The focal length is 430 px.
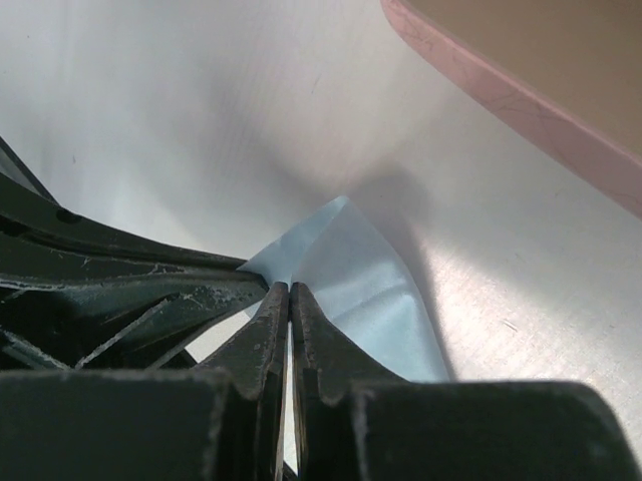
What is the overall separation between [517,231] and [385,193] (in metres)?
0.050

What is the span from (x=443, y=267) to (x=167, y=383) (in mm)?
148

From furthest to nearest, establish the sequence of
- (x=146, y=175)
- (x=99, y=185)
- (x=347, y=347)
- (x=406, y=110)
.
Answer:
(x=99, y=185)
(x=146, y=175)
(x=406, y=110)
(x=347, y=347)

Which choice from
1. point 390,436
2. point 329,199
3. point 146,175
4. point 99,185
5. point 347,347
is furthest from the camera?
point 99,185

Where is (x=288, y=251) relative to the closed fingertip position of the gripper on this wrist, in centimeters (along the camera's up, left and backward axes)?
(1.3, 0.2, -2.3)

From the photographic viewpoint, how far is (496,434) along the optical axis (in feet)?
0.104

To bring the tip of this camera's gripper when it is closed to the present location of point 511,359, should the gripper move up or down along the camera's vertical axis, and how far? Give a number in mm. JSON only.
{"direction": "down", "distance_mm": 27}

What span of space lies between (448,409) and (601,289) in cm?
13.4

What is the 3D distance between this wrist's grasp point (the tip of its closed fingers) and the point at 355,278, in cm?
3.9

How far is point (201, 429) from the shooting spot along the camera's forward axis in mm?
31

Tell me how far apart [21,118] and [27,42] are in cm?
6.3

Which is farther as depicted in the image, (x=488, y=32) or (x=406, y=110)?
(x=406, y=110)

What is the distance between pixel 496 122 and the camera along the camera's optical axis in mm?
146

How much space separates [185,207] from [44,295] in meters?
0.104

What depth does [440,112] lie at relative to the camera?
6.10 inches

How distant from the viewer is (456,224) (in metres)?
0.162

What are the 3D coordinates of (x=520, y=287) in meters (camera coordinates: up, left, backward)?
(-0.016, -0.069, -0.155)

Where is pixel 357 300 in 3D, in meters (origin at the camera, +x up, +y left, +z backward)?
(-0.025, -0.015, -0.182)

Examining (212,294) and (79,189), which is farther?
(79,189)

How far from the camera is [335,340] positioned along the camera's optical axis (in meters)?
0.093

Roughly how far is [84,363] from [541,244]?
0.561 feet

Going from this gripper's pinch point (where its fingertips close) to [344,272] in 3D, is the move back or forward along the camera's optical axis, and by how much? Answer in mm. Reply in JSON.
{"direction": "forward", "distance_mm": 30}

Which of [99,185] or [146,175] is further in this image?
[99,185]

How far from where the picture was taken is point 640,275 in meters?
0.135

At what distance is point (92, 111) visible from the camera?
0.897ft

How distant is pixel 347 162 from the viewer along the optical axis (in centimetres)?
18.1

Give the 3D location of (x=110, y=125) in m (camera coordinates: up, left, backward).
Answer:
(0.073, 0.134, -0.266)
